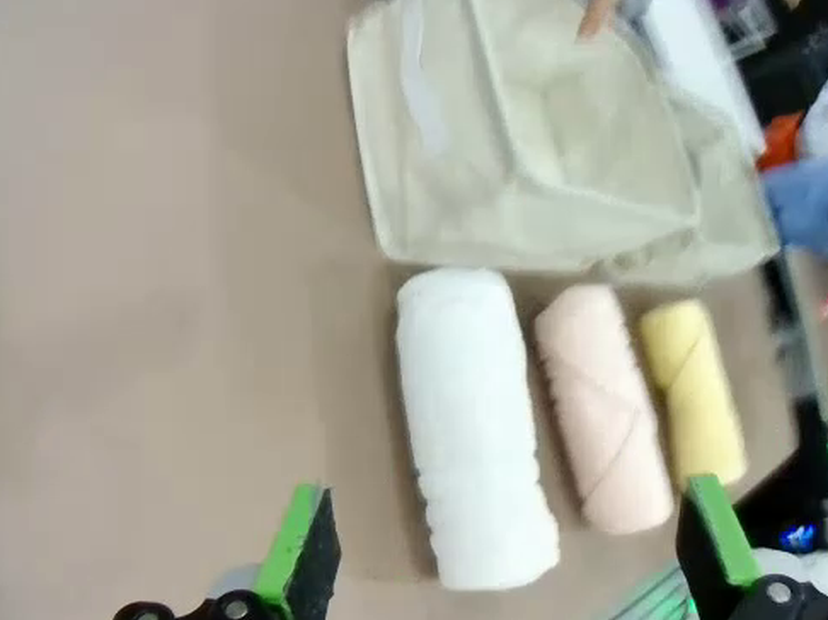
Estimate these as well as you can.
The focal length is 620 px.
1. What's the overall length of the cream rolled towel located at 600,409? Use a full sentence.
The actual length of the cream rolled towel located at 600,409 is close to 213 millimeters.
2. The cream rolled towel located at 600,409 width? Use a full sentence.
The real-world width of the cream rolled towel located at 600,409 is close to 83 millimeters.
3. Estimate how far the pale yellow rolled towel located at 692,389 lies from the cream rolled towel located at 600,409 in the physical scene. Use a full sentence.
The 3D distance between the cream rolled towel located at 600,409 and the pale yellow rolled towel located at 692,389 comes to 187 millimeters.
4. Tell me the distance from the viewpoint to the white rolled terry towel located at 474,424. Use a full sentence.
The image puts the white rolled terry towel located at 474,424 at a depth of 374 millimeters.
